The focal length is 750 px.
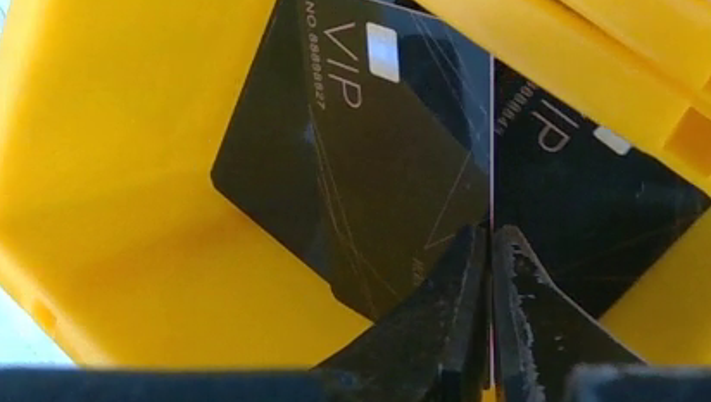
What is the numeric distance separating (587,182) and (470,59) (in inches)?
1.47

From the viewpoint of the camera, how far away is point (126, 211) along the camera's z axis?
0.659 ft

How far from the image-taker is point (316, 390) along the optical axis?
35 millimetres

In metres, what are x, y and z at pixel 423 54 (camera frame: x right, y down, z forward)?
(0.015, -0.032, 0.162)

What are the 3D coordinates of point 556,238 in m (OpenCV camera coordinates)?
(0.046, 0.009, 0.166)

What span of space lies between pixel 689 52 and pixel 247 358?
0.127 meters

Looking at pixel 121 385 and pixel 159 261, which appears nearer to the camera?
pixel 121 385

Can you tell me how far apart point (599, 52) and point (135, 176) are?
142 millimetres

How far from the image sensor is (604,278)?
0.167 meters

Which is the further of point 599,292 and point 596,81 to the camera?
point 599,292

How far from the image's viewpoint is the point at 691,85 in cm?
8.5

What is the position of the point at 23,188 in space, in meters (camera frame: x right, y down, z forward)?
(-0.072, -0.003, 0.182)

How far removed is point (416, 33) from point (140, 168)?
0.275ft

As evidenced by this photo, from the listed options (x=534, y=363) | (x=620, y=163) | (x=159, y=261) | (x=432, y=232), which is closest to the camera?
(x=534, y=363)

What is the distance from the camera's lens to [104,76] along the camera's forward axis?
17.7 cm

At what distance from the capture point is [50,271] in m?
0.181

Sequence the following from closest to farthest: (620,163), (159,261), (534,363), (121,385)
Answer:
(121,385), (534,363), (620,163), (159,261)

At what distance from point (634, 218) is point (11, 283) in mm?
137

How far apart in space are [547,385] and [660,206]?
97 mm

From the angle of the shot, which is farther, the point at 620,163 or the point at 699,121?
the point at 620,163

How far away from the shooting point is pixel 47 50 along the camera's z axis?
0.163 meters

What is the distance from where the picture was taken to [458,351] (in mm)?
86

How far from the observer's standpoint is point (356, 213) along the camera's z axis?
18.8 centimetres
